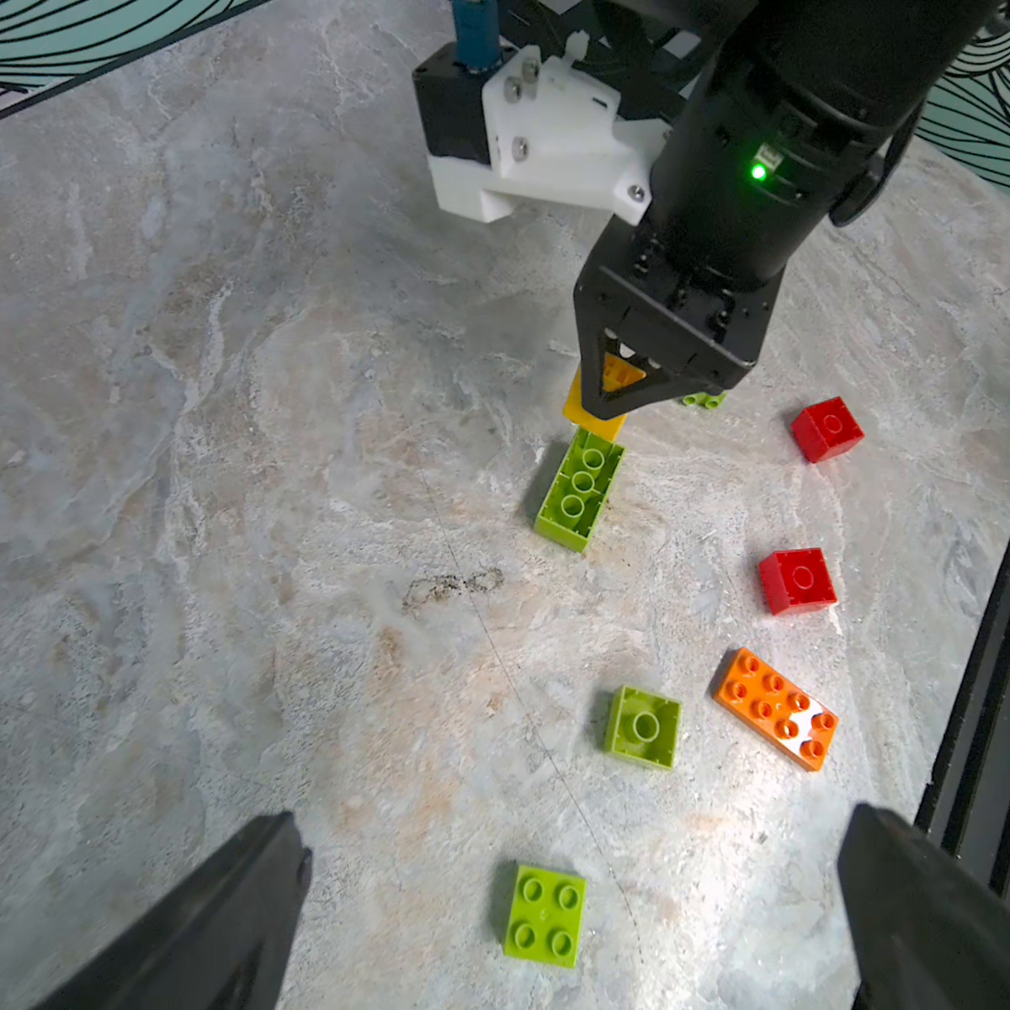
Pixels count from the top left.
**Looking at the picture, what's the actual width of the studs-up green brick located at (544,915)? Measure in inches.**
1.3 in

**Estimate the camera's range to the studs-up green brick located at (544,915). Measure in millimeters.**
257 mm

